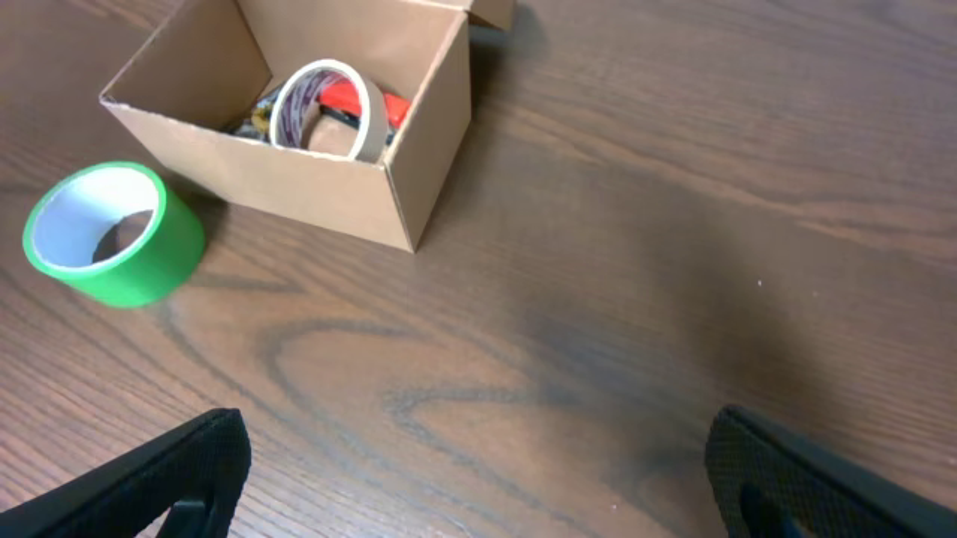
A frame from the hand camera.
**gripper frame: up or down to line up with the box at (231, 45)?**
up

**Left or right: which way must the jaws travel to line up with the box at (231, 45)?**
left

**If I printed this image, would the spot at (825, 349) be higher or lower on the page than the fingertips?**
higher

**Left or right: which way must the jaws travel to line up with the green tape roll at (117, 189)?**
left

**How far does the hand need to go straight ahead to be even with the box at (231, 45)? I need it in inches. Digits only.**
12.9

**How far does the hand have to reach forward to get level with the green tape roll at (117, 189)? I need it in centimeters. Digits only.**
26.2

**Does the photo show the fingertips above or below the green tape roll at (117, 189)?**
below

